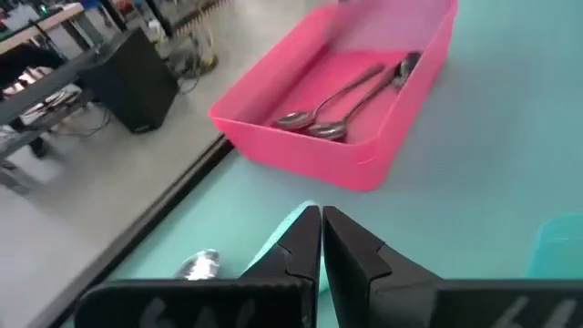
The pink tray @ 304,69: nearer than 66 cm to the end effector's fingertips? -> yes
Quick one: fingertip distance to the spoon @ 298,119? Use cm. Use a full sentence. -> The distance from the fingertips to the spoon @ 298,119 is 24.9 cm.
